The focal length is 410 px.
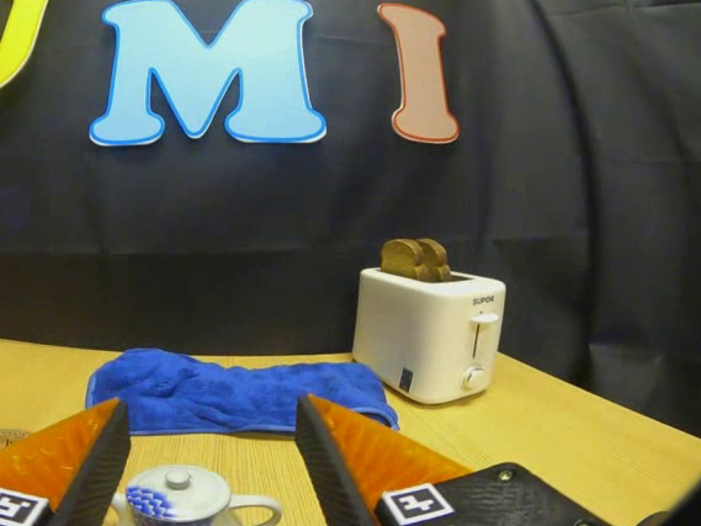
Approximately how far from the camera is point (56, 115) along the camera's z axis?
43.9cm

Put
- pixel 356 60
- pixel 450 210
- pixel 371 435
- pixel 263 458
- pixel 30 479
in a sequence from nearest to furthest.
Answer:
1. pixel 30 479
2. pixel 371 435
3. pixel 263 458
4. pixel 356 60
5. pixel 450 210

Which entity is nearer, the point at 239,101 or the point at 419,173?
the point at 239,101

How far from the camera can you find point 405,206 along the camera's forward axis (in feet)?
2.213

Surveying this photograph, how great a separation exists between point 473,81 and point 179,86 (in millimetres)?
592

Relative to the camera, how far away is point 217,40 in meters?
0.528

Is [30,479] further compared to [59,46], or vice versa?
[59,46]

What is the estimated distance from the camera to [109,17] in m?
0.453

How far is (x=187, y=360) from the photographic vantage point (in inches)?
17.46

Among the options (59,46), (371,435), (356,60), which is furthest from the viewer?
(356,60)

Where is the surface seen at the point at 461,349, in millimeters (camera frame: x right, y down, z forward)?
(132, 108, 430)

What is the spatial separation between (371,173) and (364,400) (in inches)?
16.30

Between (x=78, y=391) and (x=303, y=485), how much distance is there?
0.300 meters

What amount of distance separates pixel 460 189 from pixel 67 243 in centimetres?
68.7

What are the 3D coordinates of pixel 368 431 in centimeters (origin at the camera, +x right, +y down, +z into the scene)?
(1.1, 6.5, 12.5)

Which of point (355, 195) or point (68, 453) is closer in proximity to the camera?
point (68, 453)

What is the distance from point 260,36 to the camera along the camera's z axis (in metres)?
0.555

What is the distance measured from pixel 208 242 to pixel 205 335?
166mm

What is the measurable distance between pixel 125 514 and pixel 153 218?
1.536ft

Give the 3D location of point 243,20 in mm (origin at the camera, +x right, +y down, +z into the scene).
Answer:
(-146, -473, 544)

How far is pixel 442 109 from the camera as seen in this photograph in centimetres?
70.1

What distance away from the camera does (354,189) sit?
62.9 centimetres

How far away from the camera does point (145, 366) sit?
0.386 meters
